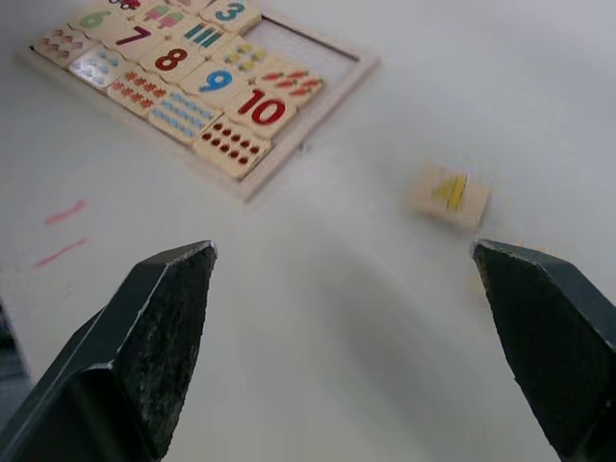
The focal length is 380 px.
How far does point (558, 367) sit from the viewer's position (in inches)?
2.66

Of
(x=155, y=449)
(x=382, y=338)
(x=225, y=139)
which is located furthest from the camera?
(x=225, y=139)

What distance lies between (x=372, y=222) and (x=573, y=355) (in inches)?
4.80

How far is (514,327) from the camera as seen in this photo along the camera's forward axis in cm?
8.2

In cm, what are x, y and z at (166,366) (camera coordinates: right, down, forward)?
(-2.7, 2.5, 6.6)

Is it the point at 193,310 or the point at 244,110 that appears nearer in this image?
the point at 193,310

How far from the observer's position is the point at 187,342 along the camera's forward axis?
0.08 m

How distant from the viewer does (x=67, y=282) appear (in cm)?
17.0

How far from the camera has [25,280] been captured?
0.559ft

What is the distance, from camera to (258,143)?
20.4 cm

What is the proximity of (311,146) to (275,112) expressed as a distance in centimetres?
3.2

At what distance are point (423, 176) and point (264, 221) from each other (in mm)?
85

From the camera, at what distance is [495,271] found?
92 mm

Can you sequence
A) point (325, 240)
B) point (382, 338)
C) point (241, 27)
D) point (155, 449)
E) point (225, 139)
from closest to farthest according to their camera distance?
point (155, 449), point (382, 338), point (325, 240), point (225, 139), point (241, 27)

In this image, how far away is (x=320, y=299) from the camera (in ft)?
0.54

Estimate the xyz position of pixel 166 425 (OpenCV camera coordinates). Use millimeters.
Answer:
(-28, 37, 67)

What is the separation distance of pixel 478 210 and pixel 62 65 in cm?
27.5

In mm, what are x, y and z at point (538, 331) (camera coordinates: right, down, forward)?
(43, 21, 73)

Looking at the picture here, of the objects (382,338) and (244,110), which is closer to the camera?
(382,338)

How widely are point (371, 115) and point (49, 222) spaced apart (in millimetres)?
182

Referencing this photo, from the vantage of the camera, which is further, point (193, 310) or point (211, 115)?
point (211, 115)

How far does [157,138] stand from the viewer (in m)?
0.21

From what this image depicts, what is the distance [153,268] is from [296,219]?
0.11m
